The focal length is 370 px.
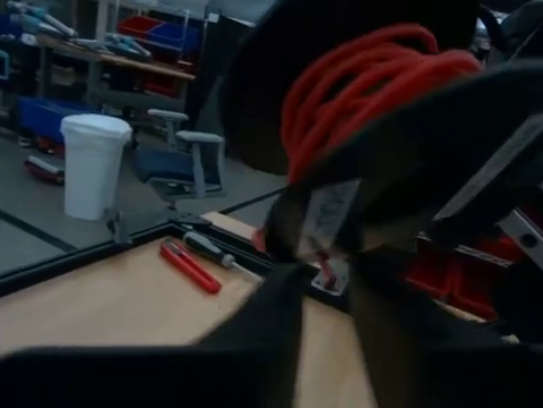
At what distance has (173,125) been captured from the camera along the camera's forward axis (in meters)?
2.486

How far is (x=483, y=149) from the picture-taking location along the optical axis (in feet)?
0.252

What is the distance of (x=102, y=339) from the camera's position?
0.405m

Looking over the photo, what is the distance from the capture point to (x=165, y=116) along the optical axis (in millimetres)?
2418

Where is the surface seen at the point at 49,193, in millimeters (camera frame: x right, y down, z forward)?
(-1578, -76, 2698)

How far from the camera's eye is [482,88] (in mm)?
65

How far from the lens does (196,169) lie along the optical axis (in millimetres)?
2080

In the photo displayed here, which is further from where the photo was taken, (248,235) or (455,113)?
(248,235)

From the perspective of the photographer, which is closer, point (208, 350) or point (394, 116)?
point (208, 350)

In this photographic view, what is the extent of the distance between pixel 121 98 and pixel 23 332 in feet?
11.492

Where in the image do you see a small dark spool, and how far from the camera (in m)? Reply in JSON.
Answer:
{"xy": [385, 125], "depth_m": 0.069}

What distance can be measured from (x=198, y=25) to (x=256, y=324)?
5600 millimetres

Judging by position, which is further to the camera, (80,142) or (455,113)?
(80,142)

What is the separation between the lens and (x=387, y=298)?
73 mm

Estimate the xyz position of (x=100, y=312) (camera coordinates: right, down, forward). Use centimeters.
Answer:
(-20.3, 12.9, 44.6)

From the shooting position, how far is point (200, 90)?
4103 mm

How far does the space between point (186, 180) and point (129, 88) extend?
228.4cm

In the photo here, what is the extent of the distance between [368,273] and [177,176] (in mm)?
2087
